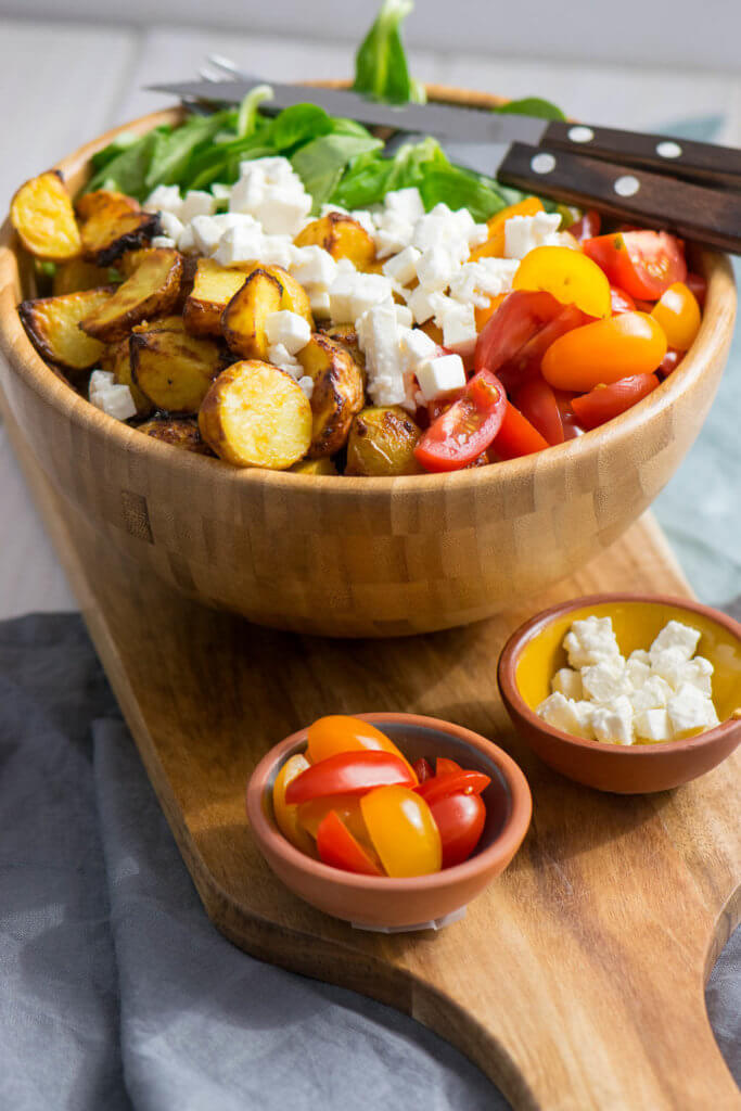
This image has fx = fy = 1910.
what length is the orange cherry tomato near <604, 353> 41 mm
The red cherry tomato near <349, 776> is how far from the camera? 537 mm
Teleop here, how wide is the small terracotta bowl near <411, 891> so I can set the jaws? 76 mm
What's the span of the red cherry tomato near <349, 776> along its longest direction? 35 mm
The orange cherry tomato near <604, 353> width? 20 mm
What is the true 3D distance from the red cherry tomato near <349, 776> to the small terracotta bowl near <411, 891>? 37 mm
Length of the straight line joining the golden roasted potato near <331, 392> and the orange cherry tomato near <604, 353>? 89 mm
